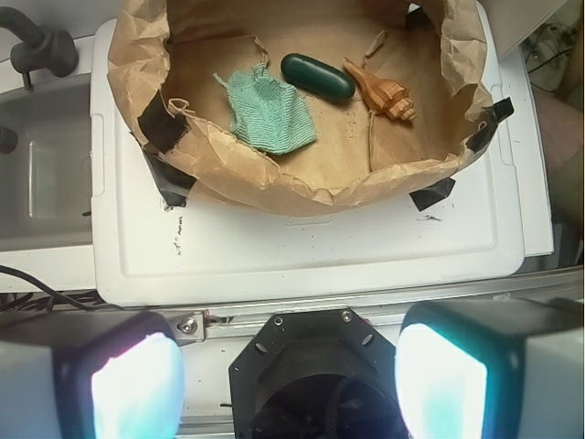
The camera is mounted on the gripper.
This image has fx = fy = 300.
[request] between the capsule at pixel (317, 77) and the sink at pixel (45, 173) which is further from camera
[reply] The sink
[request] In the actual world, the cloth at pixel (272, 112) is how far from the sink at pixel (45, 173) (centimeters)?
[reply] ~31.4 cm
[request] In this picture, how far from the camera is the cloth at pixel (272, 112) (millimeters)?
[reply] ~265 mm
